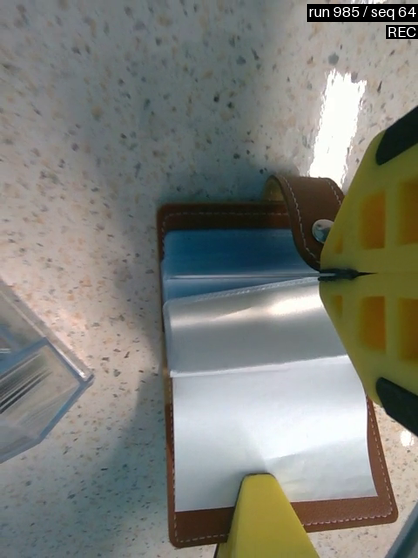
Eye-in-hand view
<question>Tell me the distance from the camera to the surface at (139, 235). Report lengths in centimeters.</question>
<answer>14 cm</answer>
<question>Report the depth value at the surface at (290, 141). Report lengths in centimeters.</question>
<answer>13 cm</answer>
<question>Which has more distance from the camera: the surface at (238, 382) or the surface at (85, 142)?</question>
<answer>The surface at (238, 382)</answer>
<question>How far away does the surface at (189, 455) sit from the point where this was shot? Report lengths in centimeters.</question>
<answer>15 cm</answer>
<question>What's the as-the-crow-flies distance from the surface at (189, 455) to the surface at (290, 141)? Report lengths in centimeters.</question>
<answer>14 cm</answer>
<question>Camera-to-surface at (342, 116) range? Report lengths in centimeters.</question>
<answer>13 cm</answer>
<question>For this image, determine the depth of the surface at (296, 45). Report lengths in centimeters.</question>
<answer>12 cm</answer>
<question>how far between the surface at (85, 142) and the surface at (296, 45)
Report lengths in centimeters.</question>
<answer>8 cm</answer>
